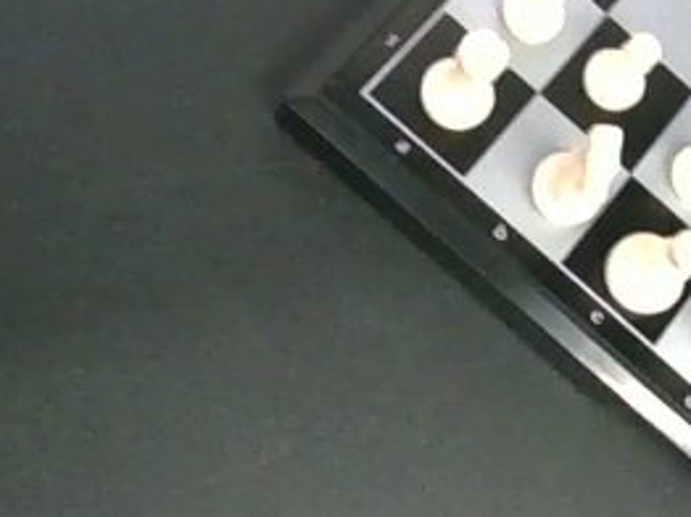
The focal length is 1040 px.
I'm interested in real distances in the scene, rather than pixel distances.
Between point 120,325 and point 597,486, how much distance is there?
124mm

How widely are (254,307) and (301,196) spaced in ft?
0.10

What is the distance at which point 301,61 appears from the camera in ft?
0.89

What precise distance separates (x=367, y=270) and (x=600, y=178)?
63 millimetres

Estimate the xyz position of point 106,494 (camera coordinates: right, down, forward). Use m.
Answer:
(-0.054, 0.054, 0.239)

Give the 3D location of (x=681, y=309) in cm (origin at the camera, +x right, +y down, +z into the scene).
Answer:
(8.5, 1.3, 25.5)

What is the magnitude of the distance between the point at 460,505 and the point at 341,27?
12.7 centimetres

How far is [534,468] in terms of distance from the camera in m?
0.26

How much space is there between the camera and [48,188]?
25.3 cm

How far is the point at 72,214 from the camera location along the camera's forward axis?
0.25 meters

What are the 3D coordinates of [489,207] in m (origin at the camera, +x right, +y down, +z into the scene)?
(0.035, -0.012, 0.253)

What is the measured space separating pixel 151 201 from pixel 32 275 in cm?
3.3

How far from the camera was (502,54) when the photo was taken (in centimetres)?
23.2

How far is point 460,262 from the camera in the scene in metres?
0.25

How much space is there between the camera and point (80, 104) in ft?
0.85

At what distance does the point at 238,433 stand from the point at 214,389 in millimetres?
12

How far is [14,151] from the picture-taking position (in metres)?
0.25

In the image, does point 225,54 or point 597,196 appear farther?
point 225,54

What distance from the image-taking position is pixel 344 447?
24.9 centimetres
